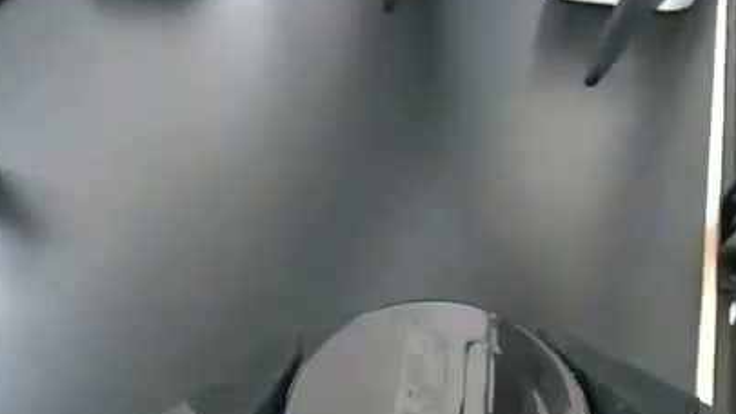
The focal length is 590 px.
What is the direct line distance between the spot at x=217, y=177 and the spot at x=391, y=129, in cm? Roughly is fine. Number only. 14
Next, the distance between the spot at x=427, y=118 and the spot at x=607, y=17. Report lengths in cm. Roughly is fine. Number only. 19
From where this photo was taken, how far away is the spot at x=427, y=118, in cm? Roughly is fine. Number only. 46
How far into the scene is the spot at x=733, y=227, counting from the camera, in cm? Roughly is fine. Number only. 35
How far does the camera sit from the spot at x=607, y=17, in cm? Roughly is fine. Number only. 52
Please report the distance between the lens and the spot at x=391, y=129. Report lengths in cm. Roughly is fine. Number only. 46
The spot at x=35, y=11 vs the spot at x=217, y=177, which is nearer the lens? spot at x=217, y=177
